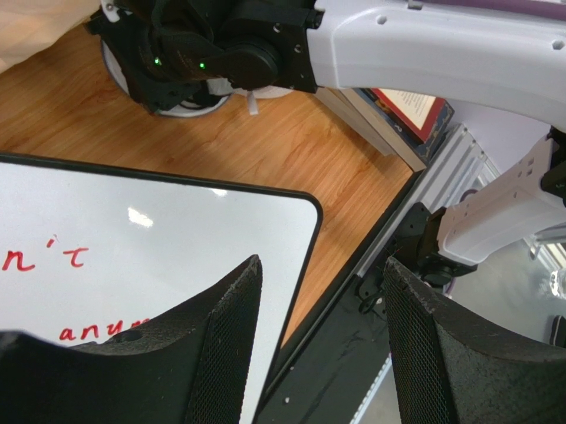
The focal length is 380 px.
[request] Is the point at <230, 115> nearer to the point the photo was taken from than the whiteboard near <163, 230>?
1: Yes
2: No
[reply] 2
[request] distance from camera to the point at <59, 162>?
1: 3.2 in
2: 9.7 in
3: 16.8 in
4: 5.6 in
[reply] 2
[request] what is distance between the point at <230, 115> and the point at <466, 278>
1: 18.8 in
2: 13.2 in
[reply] 1
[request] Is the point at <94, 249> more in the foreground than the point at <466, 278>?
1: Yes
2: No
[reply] 1
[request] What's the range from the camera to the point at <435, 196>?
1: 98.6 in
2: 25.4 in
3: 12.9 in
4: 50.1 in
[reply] 2
